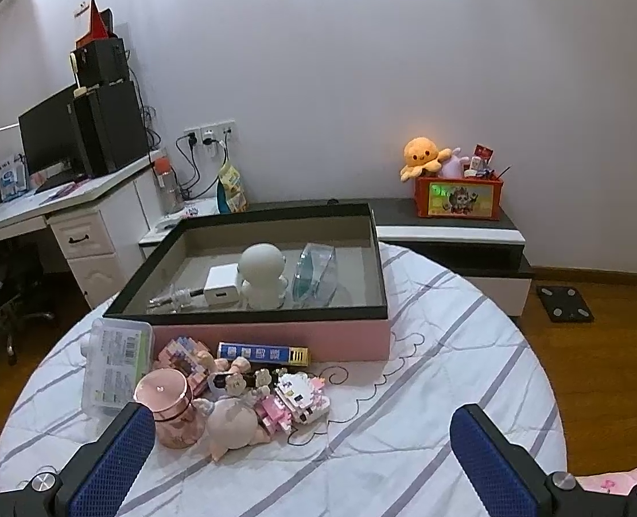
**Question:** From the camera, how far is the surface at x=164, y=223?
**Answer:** Approx. 1.38 m.

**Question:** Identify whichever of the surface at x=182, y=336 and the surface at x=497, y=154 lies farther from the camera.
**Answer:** The surface at x=497, y=154.

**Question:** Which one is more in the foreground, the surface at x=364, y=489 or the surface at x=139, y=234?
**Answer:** The surface at x=364, y=489.

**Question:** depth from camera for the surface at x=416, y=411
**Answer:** Approx. 0.25 m.

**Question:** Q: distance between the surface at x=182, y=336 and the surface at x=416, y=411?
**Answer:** Approx. 0.22 m.

